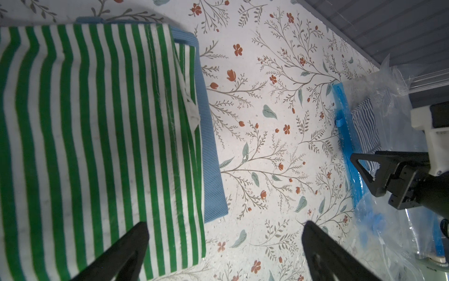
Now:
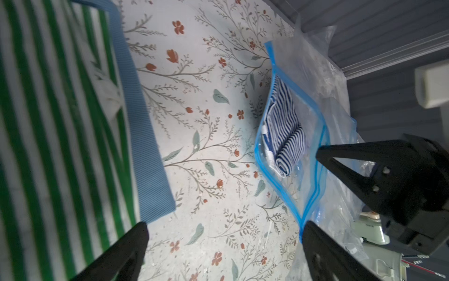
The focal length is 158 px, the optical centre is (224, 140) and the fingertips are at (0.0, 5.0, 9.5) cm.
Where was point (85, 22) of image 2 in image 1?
[180, 56]
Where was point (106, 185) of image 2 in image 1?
[186, 186]
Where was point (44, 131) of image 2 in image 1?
[152, 140]
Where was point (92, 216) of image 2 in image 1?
[175, 210]
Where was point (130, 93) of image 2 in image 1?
[202, 110]
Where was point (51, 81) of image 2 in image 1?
[160, 104]
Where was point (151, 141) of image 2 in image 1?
[213, 151]
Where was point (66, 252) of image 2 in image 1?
[158, 234]
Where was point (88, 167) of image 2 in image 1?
[175, 170]
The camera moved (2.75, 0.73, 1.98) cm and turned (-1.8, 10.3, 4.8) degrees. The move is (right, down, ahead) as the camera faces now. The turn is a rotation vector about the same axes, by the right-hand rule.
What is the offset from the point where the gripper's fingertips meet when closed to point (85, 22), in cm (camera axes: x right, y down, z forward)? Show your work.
Match in image 1: (180, 56)
Lens distortion: small
With the camera's turn undone = (180, 56) rotated by (1.8, -10.3, -4.8) degrees = (138, 48)
Disparity in x = 138 − 85 = 53 px
Pixels from centre = 138 − 224 = -86 px
Depth = (focal length × move right − pixels from centre × move ahead) ÷ disparity = (158 × 2.75 − (-86) × 1.98) ÷ 53 = (434.5 − (-170.28)) ÷ 53 = 604.78 ÷ 53 = 11.4 cm
Right of the camera ≈ -10.1 cm
Down from the camera ≈ -8.0 cm
Offset = (right, down, depth) − fingertips = (-10.1, -8.0, 11.4) − (0.0, 5.0, 9.5) = (-10.1, -13.0, 1.9) cm
Between the fingers? no
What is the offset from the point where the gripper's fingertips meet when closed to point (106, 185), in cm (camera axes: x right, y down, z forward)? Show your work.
Match in image 1: (186, 186)
Lens distortion: small
With the camera's turn undone = (186, 186) rotated by (1.8, -10.3, -4.8) degrees = (159, 188)
Disparity in x = 159 − 106 = 53 px
Pixels from centre = 159 − 224 = -65 px
Depth = (focal length × move right − pixels from centre × move ahead) ÷ disparity = (158 × 2.75 − (-65) × 1.98) ÷ 53 = (434.5 − (-128.7)) ÷ 53 = 563.2 ÷ 53 = 10.6 cm
Right of the camera ≈ -7.9 cm
Down from the camera ≈ 2.8 cm
Offset = (right, down, depth) − fingertips = (-7.9, 2.8, 10.6) − (0.0, 5.0, 9.5) = (-7.9, -2.2, 1.1) cm
Between the fingers? no
